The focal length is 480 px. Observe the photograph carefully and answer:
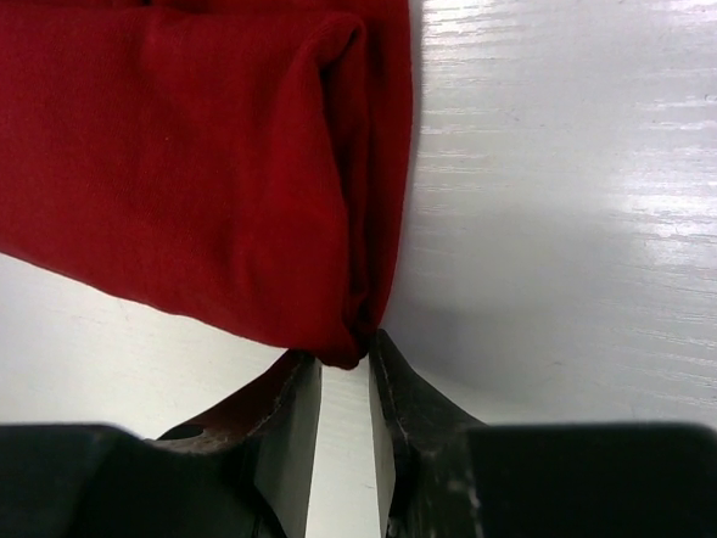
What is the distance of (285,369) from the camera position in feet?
0.360

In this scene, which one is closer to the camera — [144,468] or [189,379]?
[144,468]

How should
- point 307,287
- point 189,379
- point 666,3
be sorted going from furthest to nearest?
1. point 189,379
2. point 307,287
3. point 666,3

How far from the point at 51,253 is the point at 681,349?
212mm

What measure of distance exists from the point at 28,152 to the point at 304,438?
0.466ft

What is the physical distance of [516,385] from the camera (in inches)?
5.46

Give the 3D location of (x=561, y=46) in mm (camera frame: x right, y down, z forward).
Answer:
(44, -48, 104)

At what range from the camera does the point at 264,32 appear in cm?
12.3

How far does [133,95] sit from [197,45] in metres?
0.029

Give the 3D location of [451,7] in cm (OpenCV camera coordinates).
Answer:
(2.1, -5.9, 11.0)

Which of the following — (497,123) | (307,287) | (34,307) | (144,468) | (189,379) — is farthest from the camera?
(34,307)

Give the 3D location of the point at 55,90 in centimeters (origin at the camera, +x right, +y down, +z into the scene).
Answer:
(-9.8, -5.8, 15.6)

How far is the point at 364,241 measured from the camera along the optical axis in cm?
13.7

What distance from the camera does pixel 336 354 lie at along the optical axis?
141 mm

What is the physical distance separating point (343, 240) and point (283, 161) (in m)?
0.027

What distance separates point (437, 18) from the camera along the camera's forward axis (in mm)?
111

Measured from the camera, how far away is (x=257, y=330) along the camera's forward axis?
0.153m

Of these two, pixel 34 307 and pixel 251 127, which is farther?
pixel 34 307

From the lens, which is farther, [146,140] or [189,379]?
[189,379]

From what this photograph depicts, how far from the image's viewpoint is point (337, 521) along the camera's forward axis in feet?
0.632

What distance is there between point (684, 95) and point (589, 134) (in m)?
0.019

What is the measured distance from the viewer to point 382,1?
114mm

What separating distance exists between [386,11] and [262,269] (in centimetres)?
7.6
